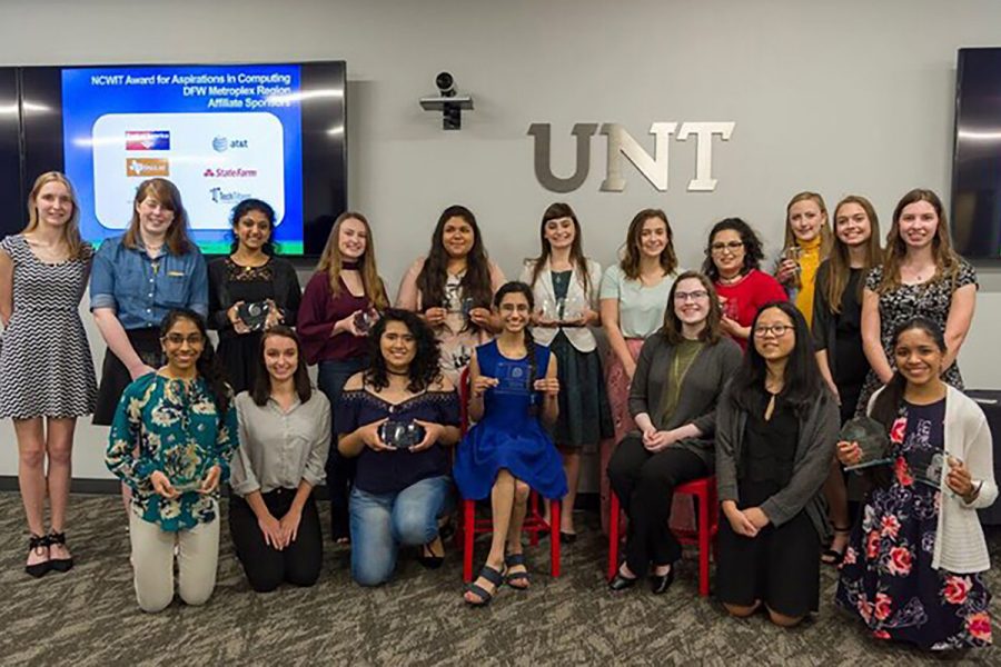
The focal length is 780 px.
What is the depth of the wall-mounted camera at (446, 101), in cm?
388.5
